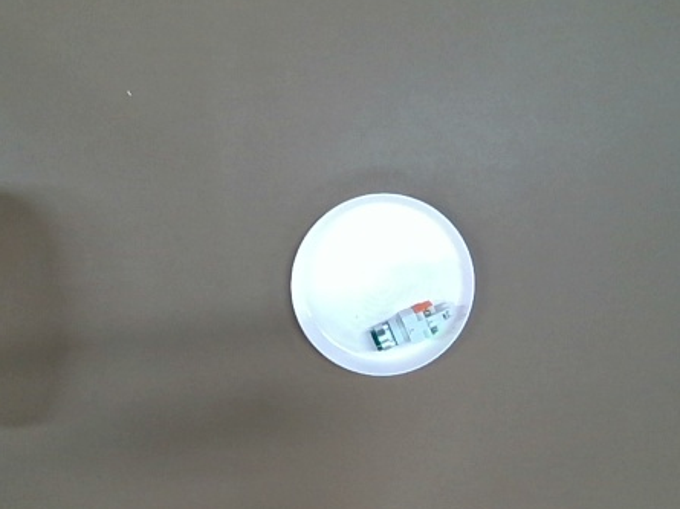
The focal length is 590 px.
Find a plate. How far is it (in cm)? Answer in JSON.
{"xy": [382, 256], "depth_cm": 60.7}
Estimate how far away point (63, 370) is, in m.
0.638
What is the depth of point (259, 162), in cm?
60.1
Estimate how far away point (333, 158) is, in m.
0.598
